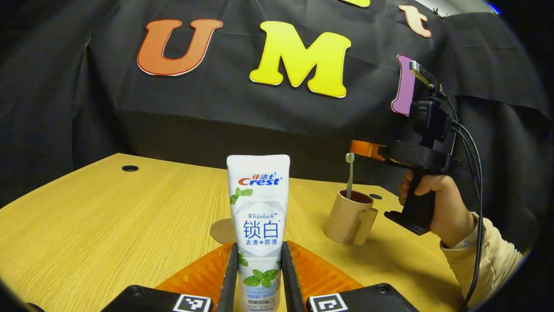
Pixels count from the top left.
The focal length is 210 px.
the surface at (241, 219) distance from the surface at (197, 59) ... 25 in
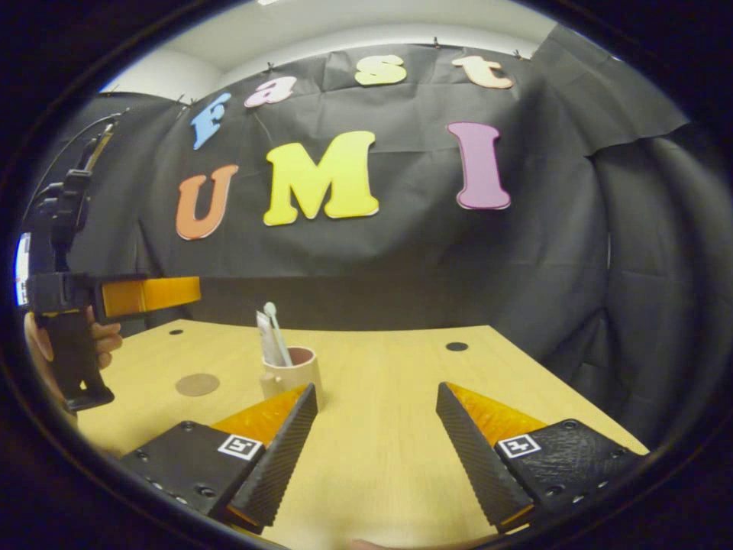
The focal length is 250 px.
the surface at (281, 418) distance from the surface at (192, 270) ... 34 in
